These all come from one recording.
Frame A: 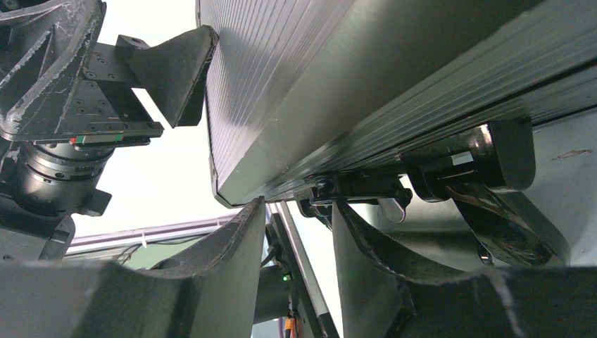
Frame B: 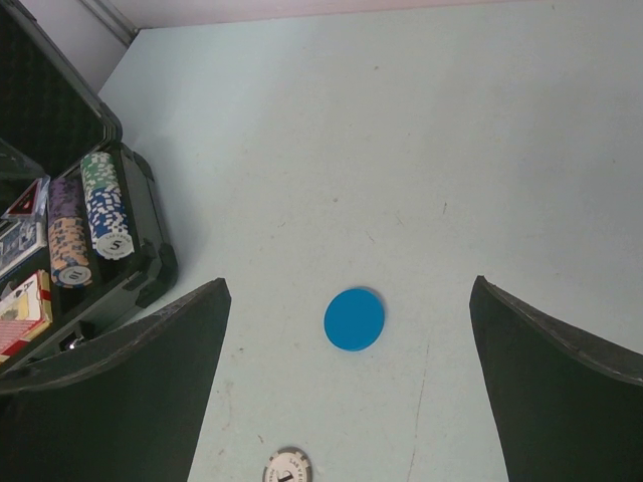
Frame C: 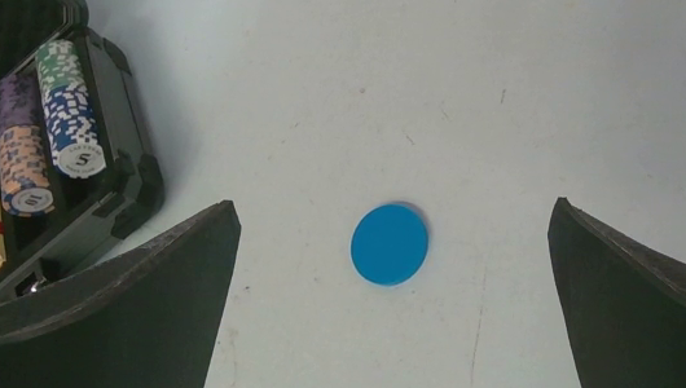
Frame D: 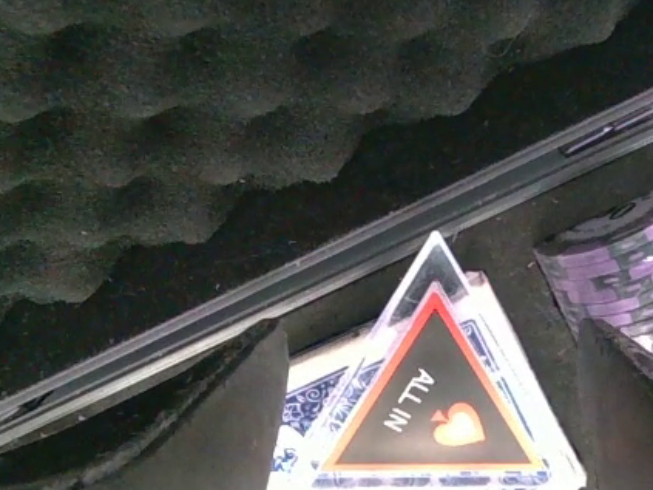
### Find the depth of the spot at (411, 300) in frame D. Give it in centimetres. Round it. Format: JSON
{"value_cm": 15}

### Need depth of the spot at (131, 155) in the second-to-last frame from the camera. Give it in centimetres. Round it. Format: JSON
{"value_cm": 44}

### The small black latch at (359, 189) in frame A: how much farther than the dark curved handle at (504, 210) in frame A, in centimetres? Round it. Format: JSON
{"value_cm": 5}

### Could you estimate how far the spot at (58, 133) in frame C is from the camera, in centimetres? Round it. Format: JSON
{"value_cm": 45}

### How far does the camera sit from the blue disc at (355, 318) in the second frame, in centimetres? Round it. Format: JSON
{"value_cm": 34}

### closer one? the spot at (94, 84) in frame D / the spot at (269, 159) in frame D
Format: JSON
{"value": "spot at (94, 84) in frame D"}

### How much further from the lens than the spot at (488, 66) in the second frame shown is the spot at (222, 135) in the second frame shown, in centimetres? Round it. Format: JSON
{"value_cm": 14}

